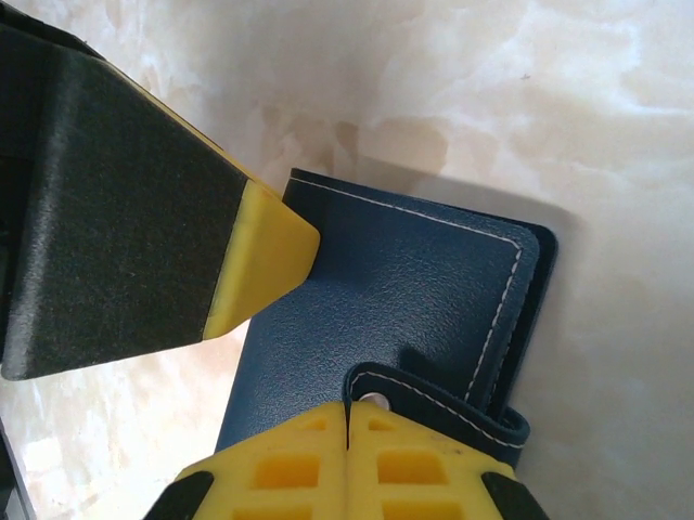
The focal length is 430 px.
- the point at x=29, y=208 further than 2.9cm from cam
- Yep.
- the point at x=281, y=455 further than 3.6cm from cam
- Yep.
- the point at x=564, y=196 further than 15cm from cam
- Nope.
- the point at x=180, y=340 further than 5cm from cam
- Yep.
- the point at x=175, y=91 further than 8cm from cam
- Yep.
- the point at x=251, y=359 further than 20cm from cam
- Nope.
